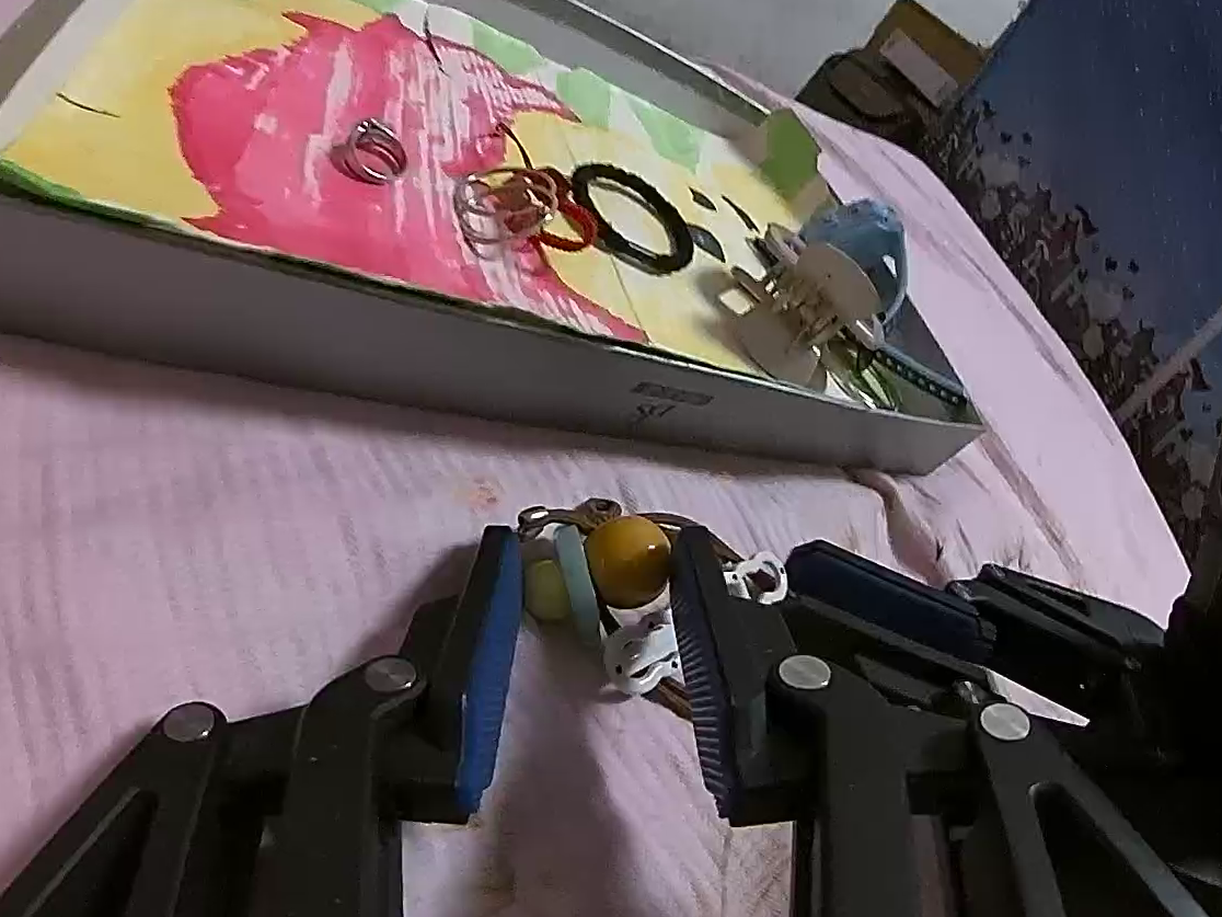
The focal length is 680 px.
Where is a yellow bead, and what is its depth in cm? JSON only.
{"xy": [626, 553], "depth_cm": 11.7}
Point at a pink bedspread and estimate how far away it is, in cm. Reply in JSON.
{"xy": [110, 588], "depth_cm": 7.9}
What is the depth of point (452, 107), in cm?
23.3
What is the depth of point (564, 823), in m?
0.09
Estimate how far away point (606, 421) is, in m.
0.16
